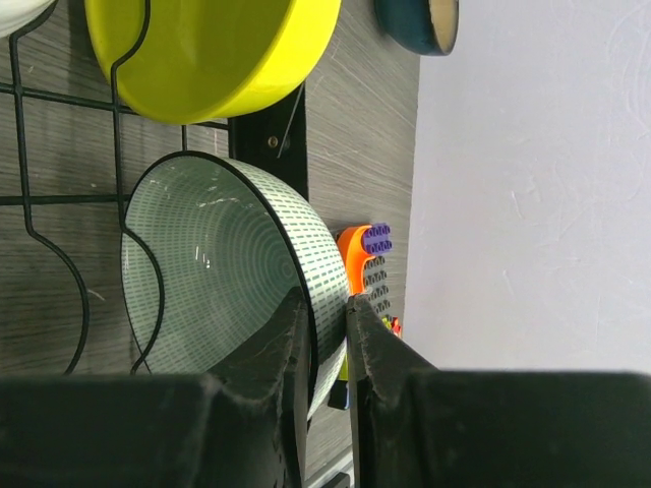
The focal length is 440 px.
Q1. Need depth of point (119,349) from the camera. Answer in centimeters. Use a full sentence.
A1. Point (119,349) appears at a camera distance of 22.2 centimeters.

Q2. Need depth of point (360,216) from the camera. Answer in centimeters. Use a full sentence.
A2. Point (360,216) appears at a camera distance of 46.2 centimeters.

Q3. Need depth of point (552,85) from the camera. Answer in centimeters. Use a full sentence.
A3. Point (552,85) appears at a camera distance of 54.8 centimeters.

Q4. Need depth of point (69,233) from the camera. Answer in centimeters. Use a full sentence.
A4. Point (69,233) appears at a camera distance of 19.8 centimeters.

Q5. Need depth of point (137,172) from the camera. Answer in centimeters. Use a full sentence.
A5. Point (137,172) appears at a camera distance of 22.6 centimeters.

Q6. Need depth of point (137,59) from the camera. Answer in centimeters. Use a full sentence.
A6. Point (137,59) appears at a camera distance of 19.1 centimeters.

